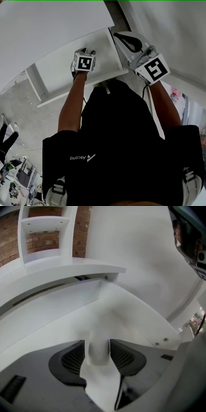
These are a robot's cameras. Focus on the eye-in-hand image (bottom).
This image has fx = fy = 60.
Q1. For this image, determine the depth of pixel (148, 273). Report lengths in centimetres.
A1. Around 35.0 centimetres.

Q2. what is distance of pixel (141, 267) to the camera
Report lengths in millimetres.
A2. Around 356 millimetres.

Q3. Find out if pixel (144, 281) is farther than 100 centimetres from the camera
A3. No.

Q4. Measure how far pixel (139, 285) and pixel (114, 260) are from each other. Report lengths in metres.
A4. Around 0.303 metres.

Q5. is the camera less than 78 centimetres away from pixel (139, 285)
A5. Yes.

